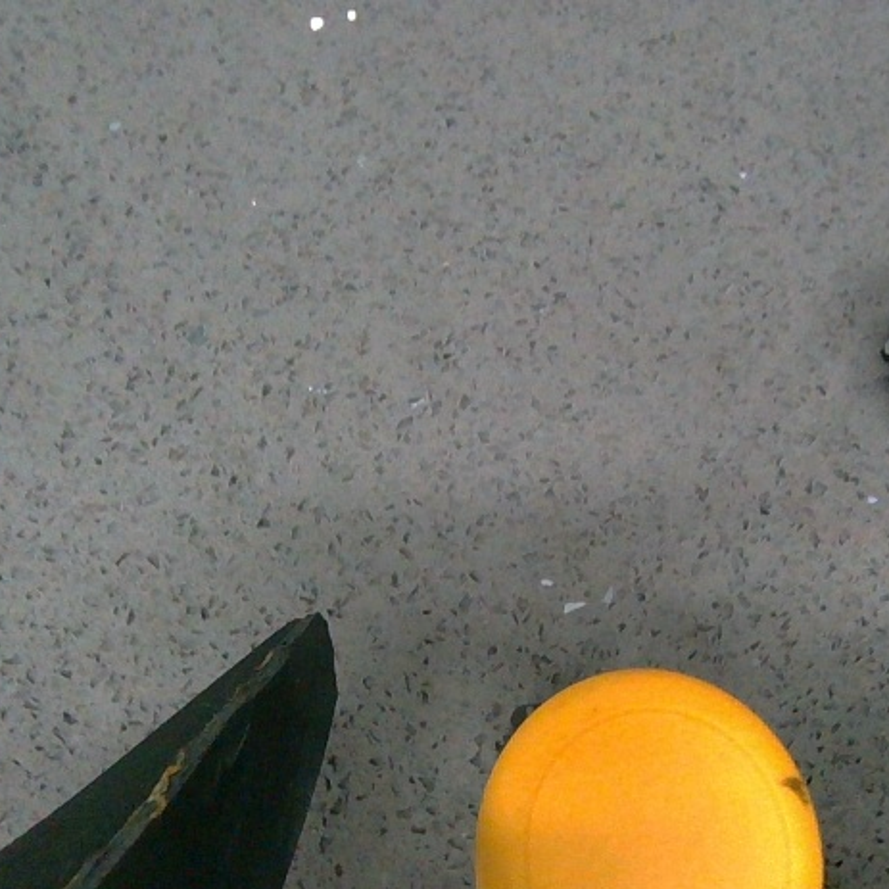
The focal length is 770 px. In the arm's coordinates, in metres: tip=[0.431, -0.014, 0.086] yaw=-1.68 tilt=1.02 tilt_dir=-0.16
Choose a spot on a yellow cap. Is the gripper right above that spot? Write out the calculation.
Yellow cap: at (646, 801)
Going straight down, the gripper lands at: (572, 709)
Gap right in the picture ≈ 0.000 m
Gap up in the picture ≈ -0.024 m
Picture right, in the arm's axes = (cos(yaw), sin(yaw)) = (cos(-1.68), sin(-1.68)) = (-0.109, -0.994)
Picture up, in the arm's axes = (-sin(yaw), cos(yaw)) = (0.994, -0.109)
Move = gap right × picture right + gap up × picture up = 0.000 × (-0.109, -0.994) + (-0.024) × (0.994, -0.109) = (-0.024, 0.003) m
New position = tip + move = (0.431, -0.014) + (-0.024, 0.003) = (0.407, -0.011) m
Distance to move = √((-0.024)² + 0.003²) = 0.024 m
Lined up (within 0.02 m)? 0.024 ≥ 0.02, so no
